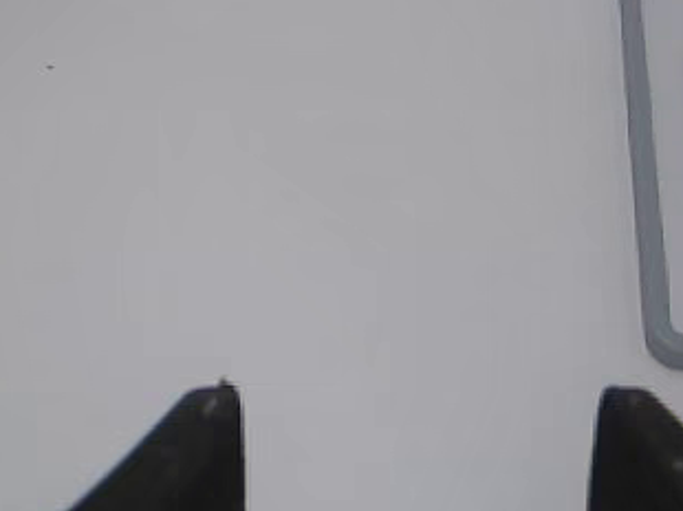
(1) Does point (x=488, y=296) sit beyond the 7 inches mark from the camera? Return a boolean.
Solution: true
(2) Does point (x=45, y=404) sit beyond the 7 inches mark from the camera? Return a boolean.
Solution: true
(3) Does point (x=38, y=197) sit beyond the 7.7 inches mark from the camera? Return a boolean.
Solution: true
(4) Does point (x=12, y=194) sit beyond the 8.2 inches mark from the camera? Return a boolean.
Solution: true
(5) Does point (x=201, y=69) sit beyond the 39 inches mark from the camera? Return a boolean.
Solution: false
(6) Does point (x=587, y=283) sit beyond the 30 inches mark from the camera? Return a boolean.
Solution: false
